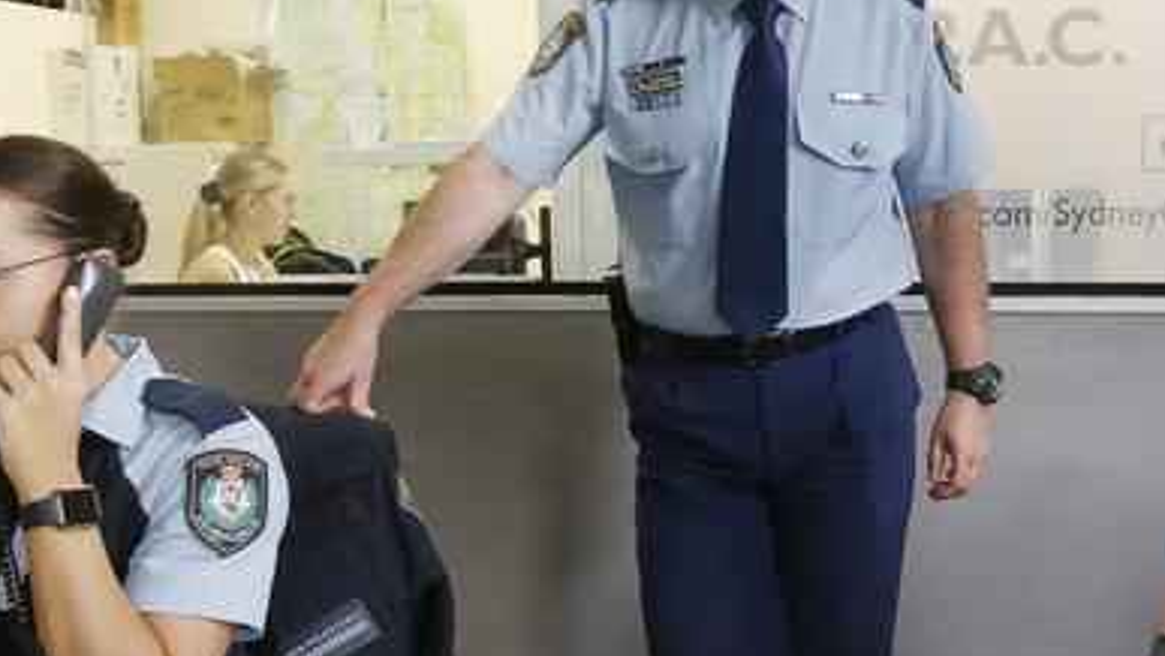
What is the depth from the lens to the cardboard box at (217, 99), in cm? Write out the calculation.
Edges: (150, 76), (284, 76)
Real size across the view ≈ 29.9 cm
Apparent size = 284 − 150 = 134 px
Focal length ≈ 1290 px
Distance = focal length × real size ÷ apparent size = 1290 × 29.9 ÷ 134 = 287.8 cm
